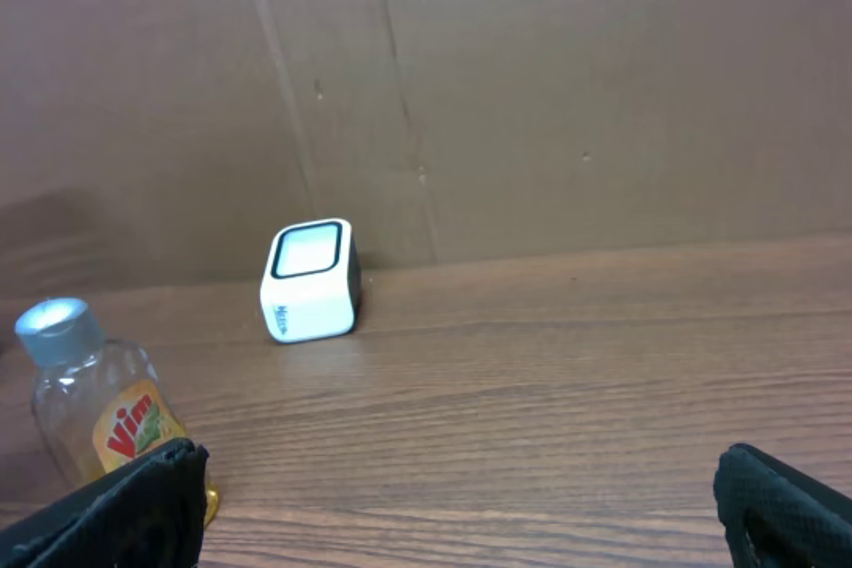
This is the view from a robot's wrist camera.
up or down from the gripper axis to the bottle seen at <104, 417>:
down
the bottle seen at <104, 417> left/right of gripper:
left
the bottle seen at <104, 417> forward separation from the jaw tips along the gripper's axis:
14 cm
